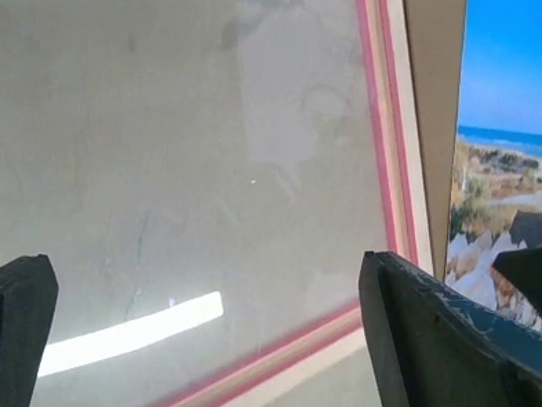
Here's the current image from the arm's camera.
(1) Which is nearer to the camera, would you say: the spot at x=268, y=189 or the spot at x=465, y=240?
a. the spot at x=465, y=240
b. the spot at x=268, y=189
Solution: b. the spot at x=268, y=189
(2) Which is nearer to the camera, would you say: the spot at x=334, y=123 or the spot at x=448, y=162?
a. the spot at x=448, y=162
b. the spot at x=334, y=123
Solution: b. the spot at x=334, y=123
(3) Which is nearer to the camera, would you say: the spot at x=461, y=341 or the spot at x=320, y=170?
a. the spot at x=320, y=170
b. the spot at x=461, y=341
Solution: b. the spot at x=461, y=341
(4) how far the spot at x=461, y=341 from the spot at x=320, y=170
a. 7.0cm
b. 27.8cm
c. 14.0cm
d. 3.5cm
Solution: b. 27.8cm
(5) In this picture, how far from the camera is the spot at x=363, y=250?
a. 373.3cm
b. 39.9cm
c. 177.2cm
d. 84.1cm
Solution: b. 39.9cm
(6) dist the spot at x=334, y=123 to the spot at x=268, y=189?
a. 4.4cm
b. 6.4cm
Solution: b. 6.4cm
(7) Please determine how far apart the spot at x=363, y=250 and the spot at x=448, y=162 are.
a. 34.9cm
b. 18.8cm
c. 64.7cm
d. 10.1cm
Solution: d. 10.1cm
